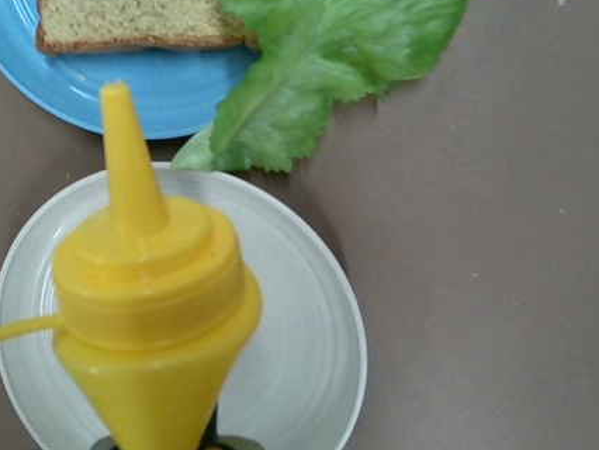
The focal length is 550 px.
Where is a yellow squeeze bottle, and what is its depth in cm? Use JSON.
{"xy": [158, 293], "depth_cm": 9.7}
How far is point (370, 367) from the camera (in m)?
0.289
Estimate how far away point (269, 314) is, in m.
0.290
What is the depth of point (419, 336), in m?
0.280
